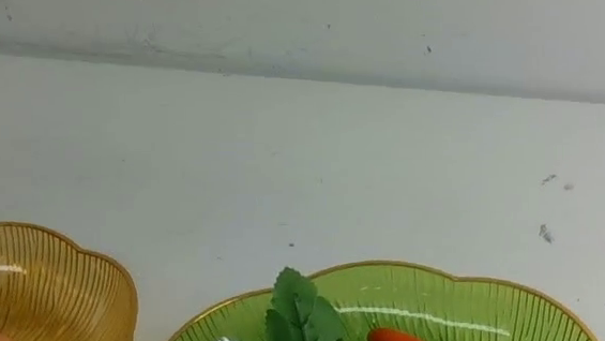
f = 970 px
Of the spot at 380,60 and the spot at 332,183, the camera is farther from the spot at 380,60.
The nearer to the camera, of the spot at 381,2 and the spot at 387,187, is the spot at 387,187.
From the spot at 290,18 to the spot at 73,255 it is 33 centimetres.
Relative to the spot at 73,255, the spot at 405,150 is further back by 15 centimetres.
The distance from the camera to the spot at 290,18 is 83 centimetres.
